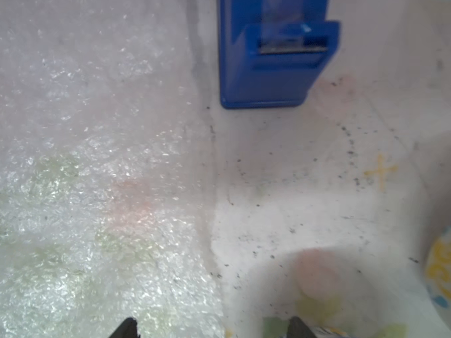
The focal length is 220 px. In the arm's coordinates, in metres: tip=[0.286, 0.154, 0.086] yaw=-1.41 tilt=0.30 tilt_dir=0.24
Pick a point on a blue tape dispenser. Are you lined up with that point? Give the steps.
Blue tape dispenser: pixel (275, 51)
Spot straight below the gripper: (217, 246)
Error right in the image ≈ 0.025 m
Error up in the image ≈ 0.108 m
Image right, in the arm's axes = (cos(yaw), sin(yaw)) = (cos(-1.41), sin(-1.41)) = (0.160, -0.987)
Image up, in the arm's axes = (-sin(yaw), cos(yaw)) = (0.987, 0.160)
Move = error right · image right + error up · image up = 0.025 · (0.160, -0.987) + 0.108 · (0.987, 0.160) = (0.111, -0.007) m
New position = tip + move = (0.286, 0.154) + (0.111, -0.007) = (0.397, 0.147) m
Length of the move = √(0.111² + (-0.007)²) = 0.111 m
Lined up (within 0.02 m)? 0.111 ≥ 0.02, so no
